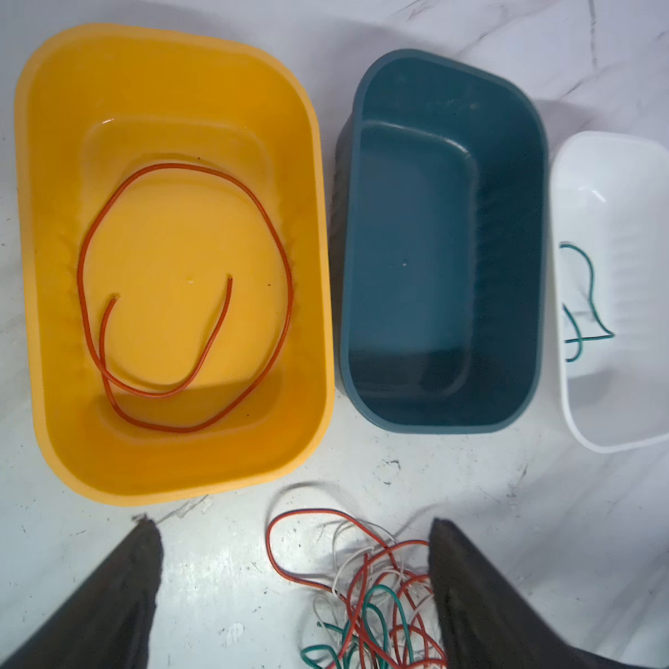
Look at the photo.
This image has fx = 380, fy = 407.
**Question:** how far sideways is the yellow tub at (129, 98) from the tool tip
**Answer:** Left 10.7 centimetres.

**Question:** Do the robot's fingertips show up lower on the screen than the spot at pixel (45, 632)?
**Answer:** No.

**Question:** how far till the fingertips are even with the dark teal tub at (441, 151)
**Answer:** 29.9 centimetres.

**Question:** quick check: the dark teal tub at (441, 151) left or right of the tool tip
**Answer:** Right.

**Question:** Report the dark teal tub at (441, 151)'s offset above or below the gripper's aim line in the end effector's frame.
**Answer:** Up 7.0 centimetres.

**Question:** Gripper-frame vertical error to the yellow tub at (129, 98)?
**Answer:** Up 10.3 centimetres.

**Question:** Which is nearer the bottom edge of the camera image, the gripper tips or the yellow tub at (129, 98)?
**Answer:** The gripper tips.

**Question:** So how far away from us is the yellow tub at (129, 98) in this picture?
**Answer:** 24.4 centimetres.

